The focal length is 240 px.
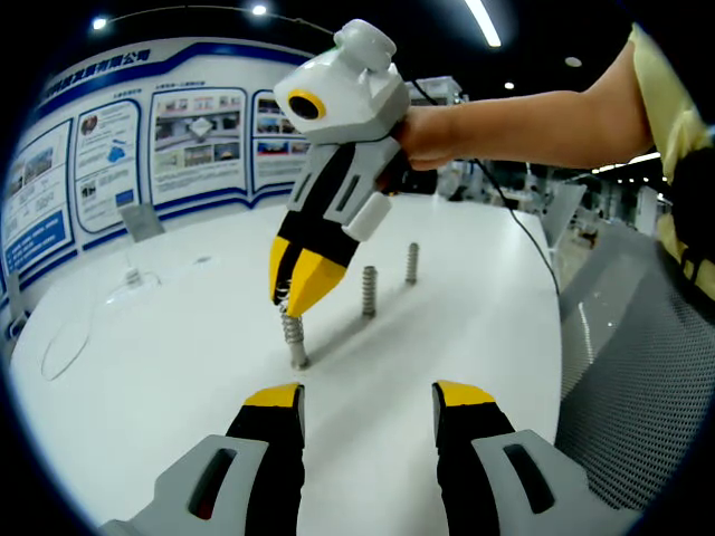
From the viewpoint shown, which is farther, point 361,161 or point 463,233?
point 463,233

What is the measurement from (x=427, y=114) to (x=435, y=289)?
0.233 meters

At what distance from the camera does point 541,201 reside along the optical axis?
2862mm

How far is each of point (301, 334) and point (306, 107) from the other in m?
0.161

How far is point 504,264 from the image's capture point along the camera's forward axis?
418 mm

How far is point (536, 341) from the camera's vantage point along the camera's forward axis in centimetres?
20.8

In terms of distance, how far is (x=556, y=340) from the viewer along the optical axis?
205 mm

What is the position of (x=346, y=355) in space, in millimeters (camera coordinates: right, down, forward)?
(-15, 74, 207)

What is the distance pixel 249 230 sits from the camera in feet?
2.106

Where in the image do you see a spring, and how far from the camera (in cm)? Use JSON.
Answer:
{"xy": [292, 327], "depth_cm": 16.8}

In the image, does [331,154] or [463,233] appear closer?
[331,154]

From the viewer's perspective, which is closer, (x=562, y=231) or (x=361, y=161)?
(x=361, y=161)

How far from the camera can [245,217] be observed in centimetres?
84.4

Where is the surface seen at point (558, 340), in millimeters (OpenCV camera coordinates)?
(232, 78, 205)

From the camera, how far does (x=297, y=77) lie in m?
0.099

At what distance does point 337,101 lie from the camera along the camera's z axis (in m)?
0.108

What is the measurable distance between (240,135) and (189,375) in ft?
7.537

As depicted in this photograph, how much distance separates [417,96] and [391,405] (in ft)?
8.793
